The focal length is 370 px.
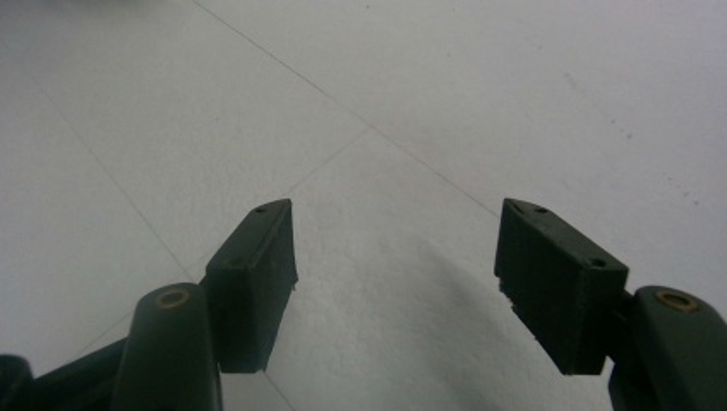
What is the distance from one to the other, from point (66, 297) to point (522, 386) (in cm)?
15.0

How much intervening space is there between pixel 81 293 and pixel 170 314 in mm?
92

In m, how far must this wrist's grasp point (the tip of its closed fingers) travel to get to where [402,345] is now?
0.038

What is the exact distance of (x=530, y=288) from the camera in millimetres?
82

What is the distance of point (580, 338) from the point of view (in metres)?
0.068

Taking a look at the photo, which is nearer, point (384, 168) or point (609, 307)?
point (609, 307)

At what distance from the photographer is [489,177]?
0.148 metres

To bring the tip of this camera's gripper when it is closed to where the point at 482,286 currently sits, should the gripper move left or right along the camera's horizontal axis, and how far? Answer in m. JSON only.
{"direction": "right", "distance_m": 0.031}

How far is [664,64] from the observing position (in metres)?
0.179

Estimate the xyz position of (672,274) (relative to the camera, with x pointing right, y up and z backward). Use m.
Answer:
(0.106, -0.024, -0.126)

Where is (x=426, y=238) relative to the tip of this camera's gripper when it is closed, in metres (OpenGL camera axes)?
(0.014, -0.006, -0.022)

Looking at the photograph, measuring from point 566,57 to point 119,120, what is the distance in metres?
0.214

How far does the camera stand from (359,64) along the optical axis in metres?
0.183

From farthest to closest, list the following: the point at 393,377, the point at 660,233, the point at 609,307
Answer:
1. the point at 660,233
2. the point at 393,377
3. the point at 609,307

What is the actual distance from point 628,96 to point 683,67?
0.038 meters

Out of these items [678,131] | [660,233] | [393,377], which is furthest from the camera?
[678,131]

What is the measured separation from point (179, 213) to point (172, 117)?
52 mm

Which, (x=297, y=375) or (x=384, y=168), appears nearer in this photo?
(x=297, y=375)

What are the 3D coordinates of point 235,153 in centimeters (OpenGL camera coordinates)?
(-5.3, 2.2, -15.6)

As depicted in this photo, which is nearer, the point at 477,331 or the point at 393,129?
the point at 477,331

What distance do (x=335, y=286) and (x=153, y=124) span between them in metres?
0.113

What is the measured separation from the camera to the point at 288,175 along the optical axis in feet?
0.491

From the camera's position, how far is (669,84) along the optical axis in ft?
0.566

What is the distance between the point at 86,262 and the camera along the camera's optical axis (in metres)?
0.132

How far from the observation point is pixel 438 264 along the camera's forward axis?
0.425 ft

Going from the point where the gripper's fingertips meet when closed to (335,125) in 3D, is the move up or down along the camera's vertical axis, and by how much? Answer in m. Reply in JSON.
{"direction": "up", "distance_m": 0.041}

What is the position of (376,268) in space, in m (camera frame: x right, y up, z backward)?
(0.005, -0.022, -0.129)
